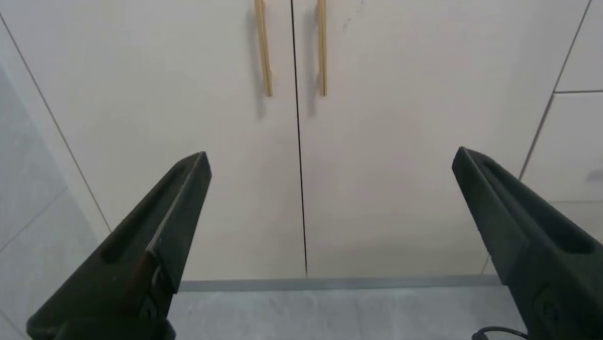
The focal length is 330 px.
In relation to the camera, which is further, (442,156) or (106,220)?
(106,220)

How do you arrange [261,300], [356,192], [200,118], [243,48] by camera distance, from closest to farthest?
[243,48]
[200,118]
[356,192]
[261,300]

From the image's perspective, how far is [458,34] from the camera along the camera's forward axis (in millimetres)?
454

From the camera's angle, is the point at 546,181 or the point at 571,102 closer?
the point at 571,102

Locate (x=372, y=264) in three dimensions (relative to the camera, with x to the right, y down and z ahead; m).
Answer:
(0.159, 0.210, 0.722)

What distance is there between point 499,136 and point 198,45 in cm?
49.8

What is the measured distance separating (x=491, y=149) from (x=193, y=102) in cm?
50.2

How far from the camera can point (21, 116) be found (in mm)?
524

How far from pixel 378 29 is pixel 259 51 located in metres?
0.17

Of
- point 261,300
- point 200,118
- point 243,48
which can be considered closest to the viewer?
point 243,48

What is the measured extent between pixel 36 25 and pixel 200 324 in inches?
25.84

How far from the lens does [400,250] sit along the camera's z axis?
2.284ft

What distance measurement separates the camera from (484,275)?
0.78 m

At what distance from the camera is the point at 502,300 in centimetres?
77.8

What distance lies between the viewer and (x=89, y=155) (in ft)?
1.89

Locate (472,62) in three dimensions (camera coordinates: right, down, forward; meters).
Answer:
(0.251, -0.158, 0.475)

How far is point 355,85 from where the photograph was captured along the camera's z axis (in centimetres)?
49.7

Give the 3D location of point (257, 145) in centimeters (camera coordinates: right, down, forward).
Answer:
(-7.4, -4.1, 55.8)

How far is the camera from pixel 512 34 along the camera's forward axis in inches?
17.83

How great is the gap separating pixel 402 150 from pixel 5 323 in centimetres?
67.4

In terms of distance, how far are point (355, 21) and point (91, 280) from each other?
45.5cm

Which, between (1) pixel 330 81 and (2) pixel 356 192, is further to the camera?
(2) pixel 356 192

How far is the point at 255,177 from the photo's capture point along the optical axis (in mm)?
594
